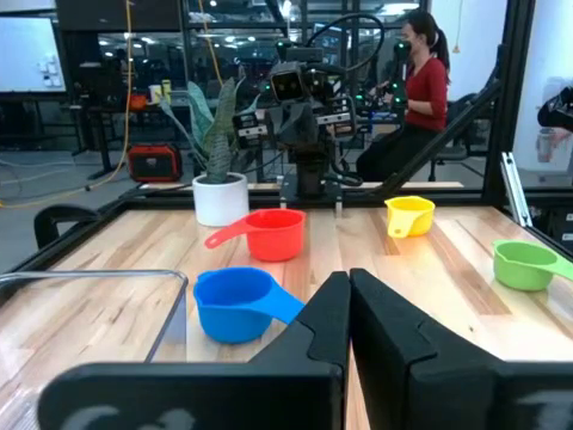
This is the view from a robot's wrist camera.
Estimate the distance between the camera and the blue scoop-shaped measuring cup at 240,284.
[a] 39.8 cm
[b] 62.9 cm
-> [a] 39.8 cm
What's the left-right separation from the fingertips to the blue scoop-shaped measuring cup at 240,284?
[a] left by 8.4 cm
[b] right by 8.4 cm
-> [a] left by 8.4 cm
